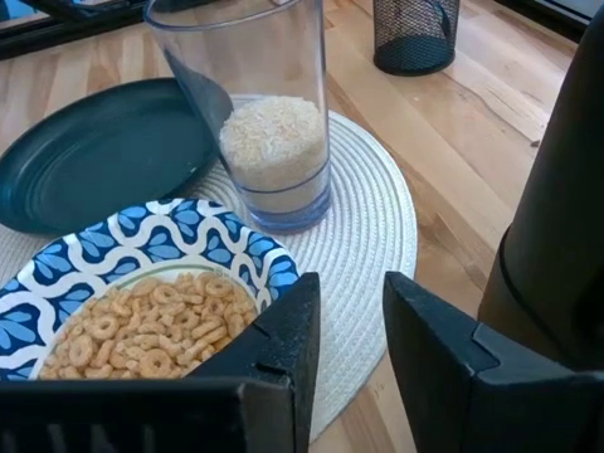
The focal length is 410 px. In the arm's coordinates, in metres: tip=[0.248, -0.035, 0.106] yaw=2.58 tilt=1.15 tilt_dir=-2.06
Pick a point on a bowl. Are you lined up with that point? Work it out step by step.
Bowl: pixel (136, 313)
Going straight down, the gripper lands at: (388, 438)
Error right in the image: about -0.135 m
Error up in the image: about 0.065 m
Image right, in the arm's axes = (cos(yaw), sin(yaw)) = (cos(2.58), sin(2.58)) = (-0.846, 0.533)
Image up, in the arm's axes = (-sin(yaw), cos(yaw)) = (-0.533, -0.846)
Move = error right * image right + error up * image up = -0.135 * (-0.846, 0.533) + 0.065 * (-0.533, -0.846) = (0.080, -0.127) m
Goal = tip + move = (0.248, -0.035) + (0.080, -0.127) = (0.328, -0.162) m
Distance to move = sqrt(0.080^2 + (-0.127)^2) = 0.150 m
Lined up (within 0.02 m)? 0.150 >= 0.02, so no
